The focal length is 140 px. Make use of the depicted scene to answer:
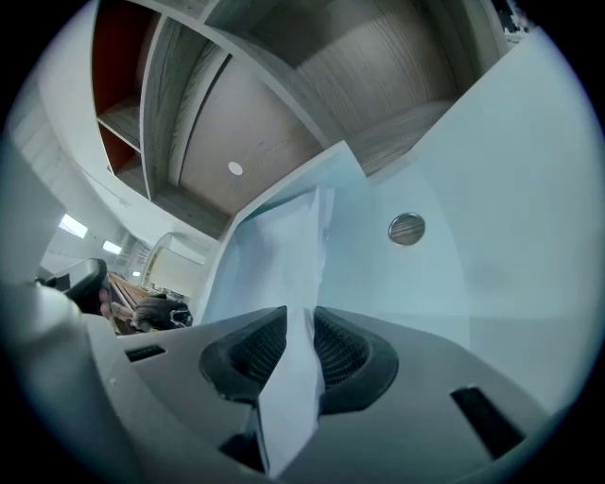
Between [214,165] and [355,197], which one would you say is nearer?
[355,197]

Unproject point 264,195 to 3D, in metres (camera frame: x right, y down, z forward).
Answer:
(-0.058, -0.067, 0.206)

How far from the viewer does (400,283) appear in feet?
0.267

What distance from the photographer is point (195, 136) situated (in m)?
0.288

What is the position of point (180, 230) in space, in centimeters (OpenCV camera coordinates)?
(-108.5, -8.5, 103.5)

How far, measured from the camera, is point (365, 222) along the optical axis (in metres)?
0.124

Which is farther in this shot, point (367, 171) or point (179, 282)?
point (179, 282)

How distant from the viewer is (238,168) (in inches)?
15.02

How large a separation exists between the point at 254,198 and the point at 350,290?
0.476 m

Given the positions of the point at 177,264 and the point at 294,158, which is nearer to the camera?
the point at 294,158

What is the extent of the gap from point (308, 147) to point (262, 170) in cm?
15.4

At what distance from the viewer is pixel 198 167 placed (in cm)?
39.1

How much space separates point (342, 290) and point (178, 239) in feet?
6.088

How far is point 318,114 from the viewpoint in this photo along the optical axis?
15.8 centimetres

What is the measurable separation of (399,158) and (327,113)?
0.527 ft

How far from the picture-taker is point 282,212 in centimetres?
16.9

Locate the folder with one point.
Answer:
(274, 250)

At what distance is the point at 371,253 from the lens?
10.7 cm
